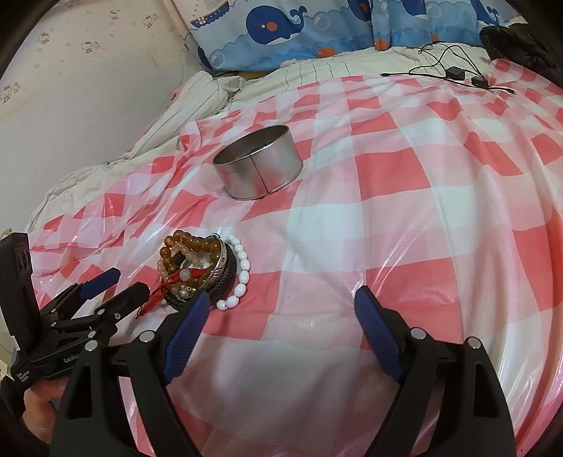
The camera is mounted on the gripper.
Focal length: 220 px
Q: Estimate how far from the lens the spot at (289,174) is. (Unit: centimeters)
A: I'd estimate 22.5 centimeters.
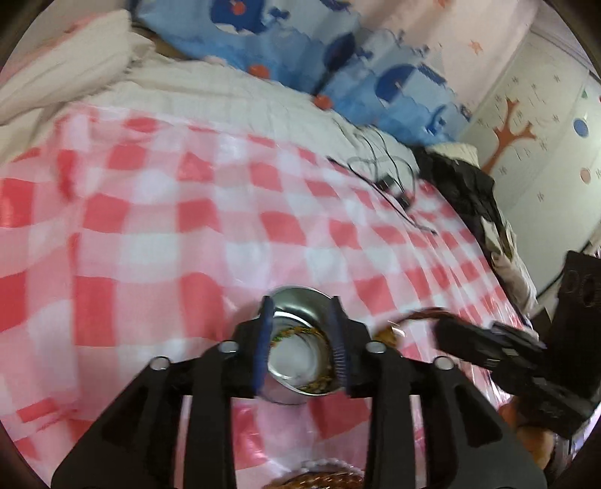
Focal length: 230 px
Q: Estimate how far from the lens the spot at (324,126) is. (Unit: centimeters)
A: I'd estimate 64.3 centimeters.
